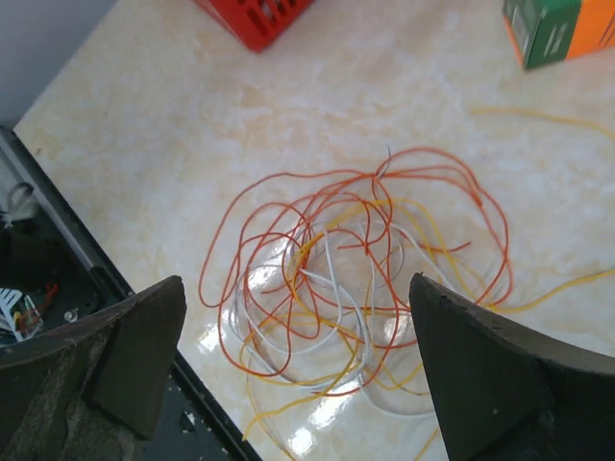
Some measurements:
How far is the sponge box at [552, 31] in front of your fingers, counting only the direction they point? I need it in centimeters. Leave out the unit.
21.4
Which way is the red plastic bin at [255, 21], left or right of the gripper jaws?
left
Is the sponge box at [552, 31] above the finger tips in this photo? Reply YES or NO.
YES
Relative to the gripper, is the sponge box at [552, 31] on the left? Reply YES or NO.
NO
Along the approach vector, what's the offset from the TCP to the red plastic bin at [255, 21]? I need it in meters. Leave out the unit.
0.337
